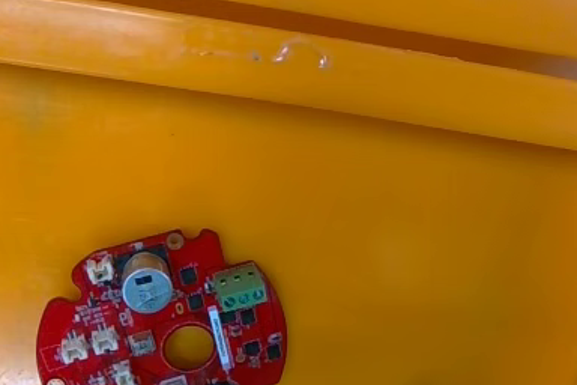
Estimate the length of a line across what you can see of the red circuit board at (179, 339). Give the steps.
Physical size: about 9.1 cm
Opposite edges: (40, 378), (281, 311)
Size in pixels = sqrt((281 - 40)^2 + (378 - 311)^2) = 250 px
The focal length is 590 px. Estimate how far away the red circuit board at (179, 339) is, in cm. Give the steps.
Distance = focal length * physical size / size in pixels = 590 * 9.1 / 250 = 21.5 cm
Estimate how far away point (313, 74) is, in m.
0.13
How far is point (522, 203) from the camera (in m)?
0.21
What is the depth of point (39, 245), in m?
0.21
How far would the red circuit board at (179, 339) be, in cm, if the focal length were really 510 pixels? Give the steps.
Distance = focal length * physical size / size in pixels = 510 * 9.1 / 250 = 18.6 cm
